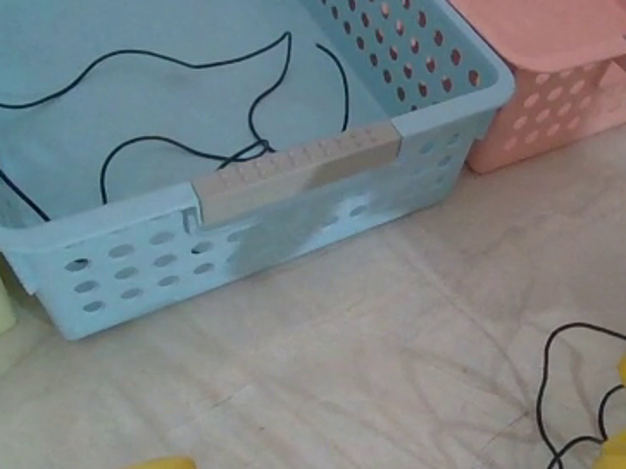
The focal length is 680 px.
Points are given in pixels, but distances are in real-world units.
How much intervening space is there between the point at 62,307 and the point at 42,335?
0.120ft

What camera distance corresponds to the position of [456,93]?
12.24 inches

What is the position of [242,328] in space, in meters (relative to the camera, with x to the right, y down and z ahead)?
(-0.030, 0.040, 0.295)

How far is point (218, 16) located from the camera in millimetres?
415

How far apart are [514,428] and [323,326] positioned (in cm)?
9.2

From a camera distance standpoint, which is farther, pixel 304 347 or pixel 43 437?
pixel 304 347

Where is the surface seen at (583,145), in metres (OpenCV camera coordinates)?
(0.155, -0.051, 0.374)

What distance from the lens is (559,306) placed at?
0.310 meters

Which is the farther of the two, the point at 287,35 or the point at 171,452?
the point at 287,35

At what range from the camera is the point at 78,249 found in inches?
9.30

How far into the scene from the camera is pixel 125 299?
0.274m

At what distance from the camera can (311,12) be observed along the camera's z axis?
0.419 m

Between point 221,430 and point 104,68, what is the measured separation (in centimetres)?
21.5

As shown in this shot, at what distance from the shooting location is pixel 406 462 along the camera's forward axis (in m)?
0.264

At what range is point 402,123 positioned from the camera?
257mm

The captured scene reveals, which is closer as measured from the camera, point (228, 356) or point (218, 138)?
point (228, 356)

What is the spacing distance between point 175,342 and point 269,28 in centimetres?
21.0

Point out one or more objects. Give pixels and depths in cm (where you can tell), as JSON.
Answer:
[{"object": "blue basket", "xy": [399, 12], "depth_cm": 33.4}, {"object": "separate black strand", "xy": [195, 66]}]
